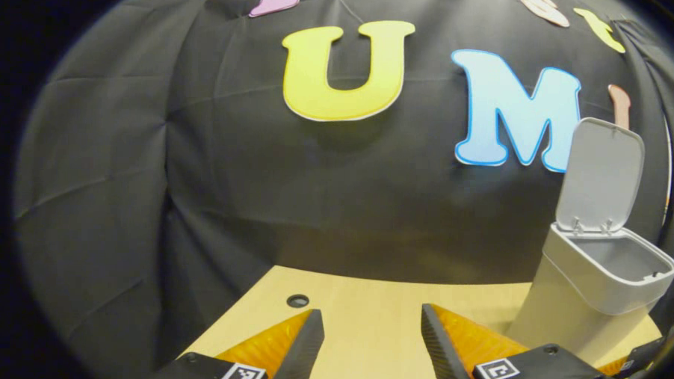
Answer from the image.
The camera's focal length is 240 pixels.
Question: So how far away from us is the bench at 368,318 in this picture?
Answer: 16.9 in

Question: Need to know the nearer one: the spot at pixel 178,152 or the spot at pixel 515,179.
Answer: the spot at pixel 515,179

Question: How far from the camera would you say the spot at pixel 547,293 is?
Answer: 7.9 in

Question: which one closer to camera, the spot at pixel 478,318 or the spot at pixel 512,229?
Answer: the spot at pixel 478,318

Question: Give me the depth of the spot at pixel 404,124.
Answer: 18.9 in

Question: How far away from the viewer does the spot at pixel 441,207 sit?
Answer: 19.1 in

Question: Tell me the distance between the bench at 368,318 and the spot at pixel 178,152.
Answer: 32.1 in

